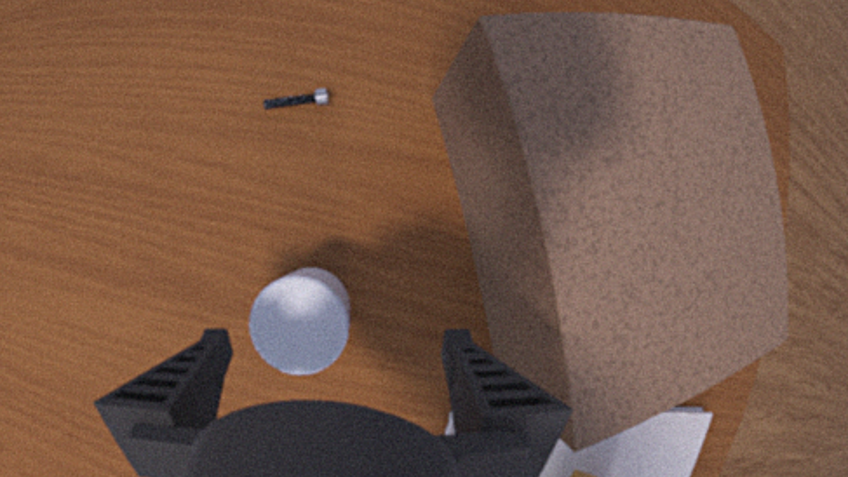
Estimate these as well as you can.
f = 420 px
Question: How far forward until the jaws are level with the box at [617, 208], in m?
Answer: 0.010 m

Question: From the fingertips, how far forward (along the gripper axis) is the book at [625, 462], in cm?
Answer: 1.7 cm

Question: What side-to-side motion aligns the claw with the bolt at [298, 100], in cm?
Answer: left 2.2 cm

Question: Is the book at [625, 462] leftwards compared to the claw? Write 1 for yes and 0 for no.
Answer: 0

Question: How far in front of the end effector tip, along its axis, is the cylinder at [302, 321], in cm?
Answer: 2.0 cm

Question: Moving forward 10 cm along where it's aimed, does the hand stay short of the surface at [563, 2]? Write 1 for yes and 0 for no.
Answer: 1

